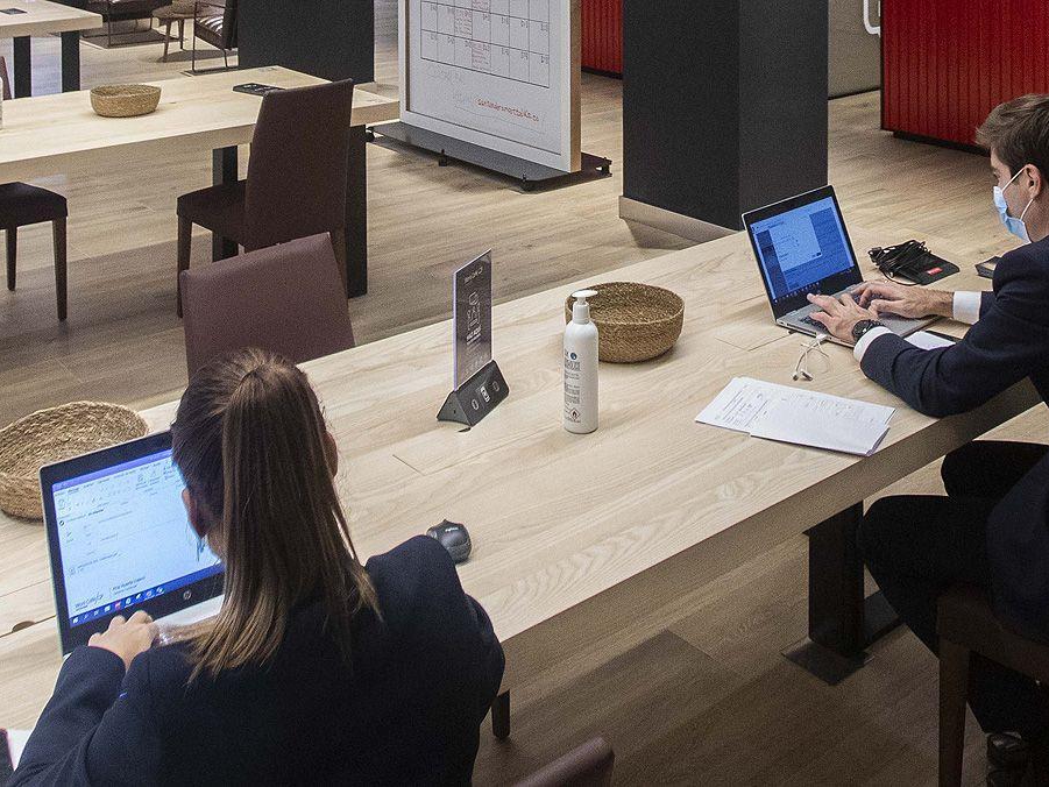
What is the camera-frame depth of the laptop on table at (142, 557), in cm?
191.4
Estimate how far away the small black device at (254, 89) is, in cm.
550.0
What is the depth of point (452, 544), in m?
2.170
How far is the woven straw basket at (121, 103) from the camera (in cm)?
505.5
